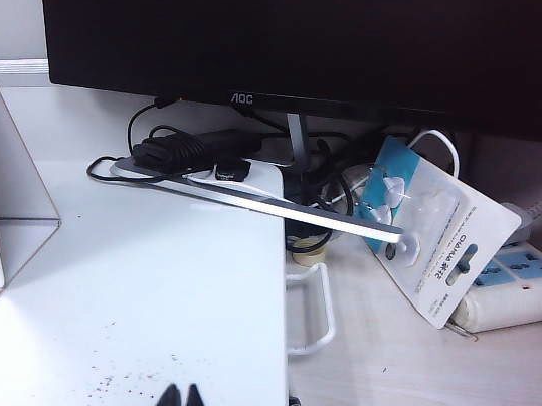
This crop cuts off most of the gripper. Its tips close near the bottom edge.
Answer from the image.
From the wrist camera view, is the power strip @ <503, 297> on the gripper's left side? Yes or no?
no
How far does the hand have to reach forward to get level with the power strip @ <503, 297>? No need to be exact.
0.20 metres
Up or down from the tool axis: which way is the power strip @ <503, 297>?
down
